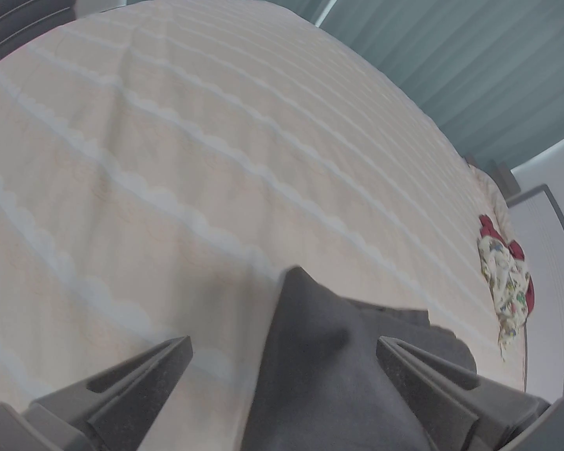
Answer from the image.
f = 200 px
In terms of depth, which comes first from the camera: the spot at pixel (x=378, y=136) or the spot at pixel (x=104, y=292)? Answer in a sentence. Looking at the spot at pixel (x=378, y=136) and the spot at pixel (x=104, y=292), the camera sits closer to the spot at pixel (x=104, y=292).
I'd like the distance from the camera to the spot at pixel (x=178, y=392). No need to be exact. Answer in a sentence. The distance from the camera to the spot at pixel (x=178, y=392) is 9 cm.
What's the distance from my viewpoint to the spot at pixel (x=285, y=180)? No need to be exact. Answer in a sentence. From where the picture was taken, the spot at pixel (x=285, y=180) is about 19 cm away.
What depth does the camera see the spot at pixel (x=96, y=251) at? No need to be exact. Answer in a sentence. Judging by eye, the spot at pixel (x=96, y=251) is 10 cm from the camera.
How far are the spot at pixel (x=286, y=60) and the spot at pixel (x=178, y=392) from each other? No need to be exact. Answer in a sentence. The distance from the spot at pixel (x=286, y=60) to the spot at pixel (x=178, y=392) is 50 cm.
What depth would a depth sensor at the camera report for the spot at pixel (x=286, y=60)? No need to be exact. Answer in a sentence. Along the camera's viewing axis, the spot at pixel (x=286, y=60) is 34 cm out.
